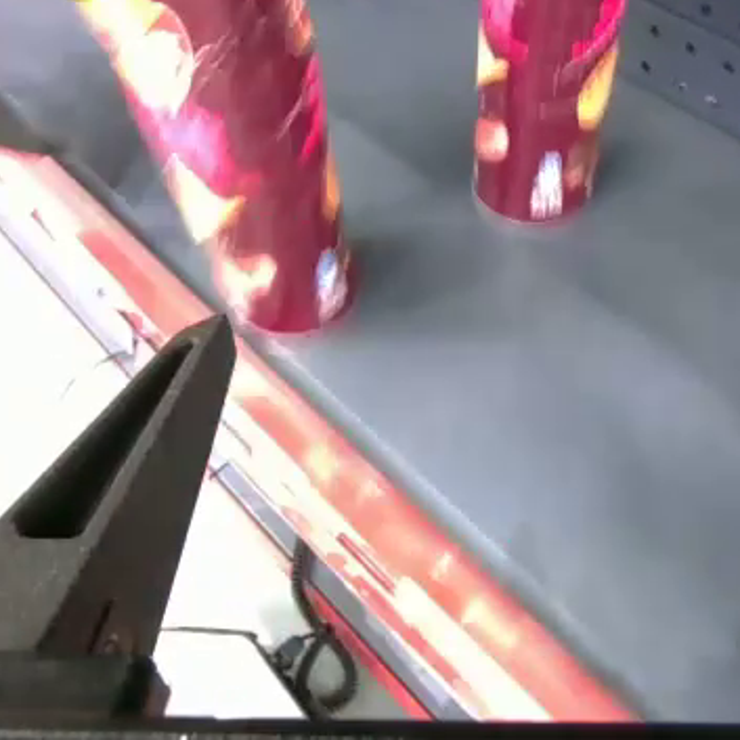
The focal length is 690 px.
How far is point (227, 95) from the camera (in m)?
0.210
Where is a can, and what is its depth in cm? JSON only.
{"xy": [550, 34], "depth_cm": 26.8}
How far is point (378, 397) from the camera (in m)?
0.315
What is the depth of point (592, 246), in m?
0.364
